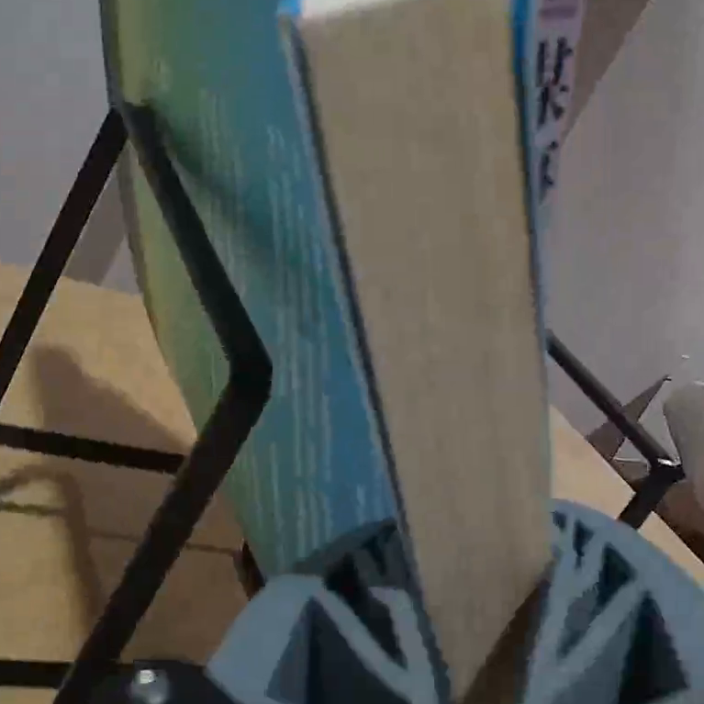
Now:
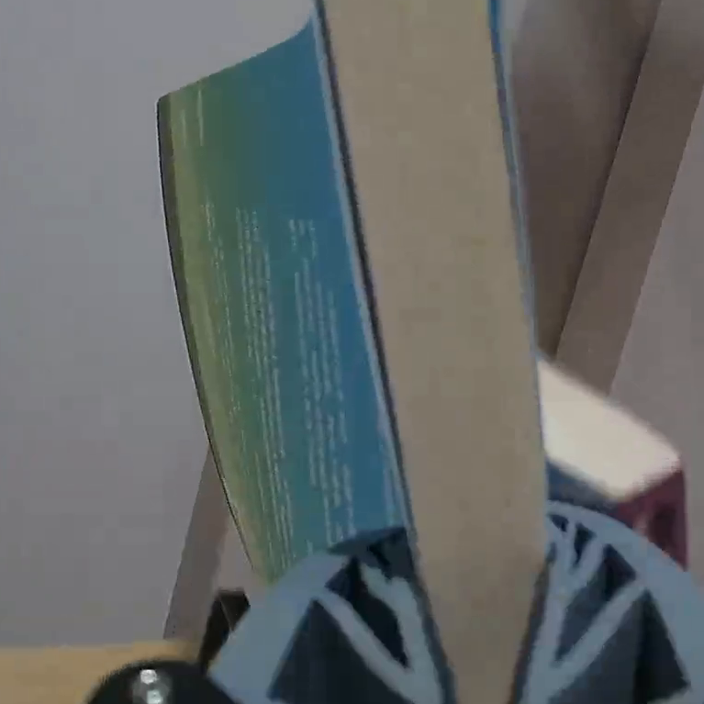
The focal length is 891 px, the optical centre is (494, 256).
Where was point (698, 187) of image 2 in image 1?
[642, 60]
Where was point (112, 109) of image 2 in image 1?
out of view
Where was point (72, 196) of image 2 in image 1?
out of view
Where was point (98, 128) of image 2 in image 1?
out of view
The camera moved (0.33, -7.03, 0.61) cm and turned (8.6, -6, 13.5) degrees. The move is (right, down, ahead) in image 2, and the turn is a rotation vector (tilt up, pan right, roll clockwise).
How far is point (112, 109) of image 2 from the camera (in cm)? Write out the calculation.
Match in image 1: out of view, so can't triangulate
Depth ~ 111.5 cm
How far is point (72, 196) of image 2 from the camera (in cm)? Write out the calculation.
Match in image 1: out of view, so can't triangulate
Depth ~ 111.6 cm
